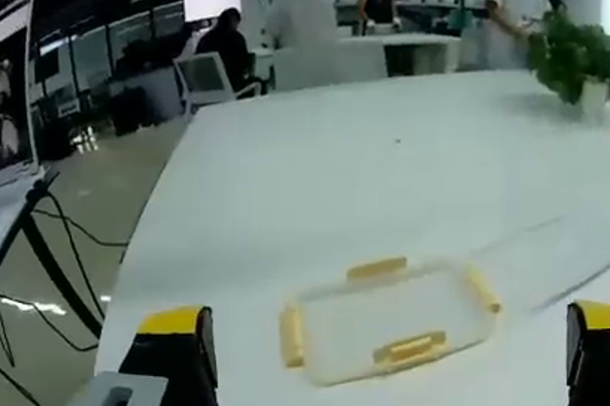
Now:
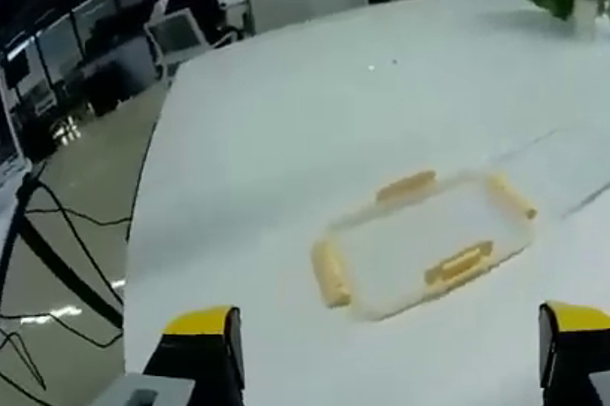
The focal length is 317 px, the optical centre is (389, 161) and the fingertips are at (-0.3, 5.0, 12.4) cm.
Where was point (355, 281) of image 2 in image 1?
[312, 348]
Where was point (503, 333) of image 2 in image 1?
out of view
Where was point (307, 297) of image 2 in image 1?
[270, 353]
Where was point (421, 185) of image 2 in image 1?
[391, 270]
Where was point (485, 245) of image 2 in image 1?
[437, 334]
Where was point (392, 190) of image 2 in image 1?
[363, 271]
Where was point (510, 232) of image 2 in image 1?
[470, 323]
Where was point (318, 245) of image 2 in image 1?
[287, 310]
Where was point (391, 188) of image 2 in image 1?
[362, 269]
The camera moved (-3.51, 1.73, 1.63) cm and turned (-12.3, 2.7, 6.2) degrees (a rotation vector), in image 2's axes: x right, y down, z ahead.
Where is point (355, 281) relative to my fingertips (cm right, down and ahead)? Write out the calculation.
Match in image 1: (312, 348)
Lens distortion: too large to triangulate
Depth ≈ 25.4 cm
Right of the camera ≈ -2.9 cm
Down from the camera ≈ 10.2 cm
Offset = (right, down, depth) - fingertips = (-2.9, 10.2, 25.4) - (-0.3, 5.0, 12.4) = (-2.6, 5.2, 13.0) cm
Between the fingers? no
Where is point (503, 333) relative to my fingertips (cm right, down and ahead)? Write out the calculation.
Match in image 1: out of view, so can't triangulate
Depth ≈ 20.3 cm
Right of the camera ≈ 8.6 cm
Down from the camera ≈ 13.0 cm
Offset = (right, down, depth) - fingertips = (8.6, 13.0, 20.3) - (-0.3, 5.0, 12.4) = (8.9, 8.0, 7.9) cm
Between the fingers? no
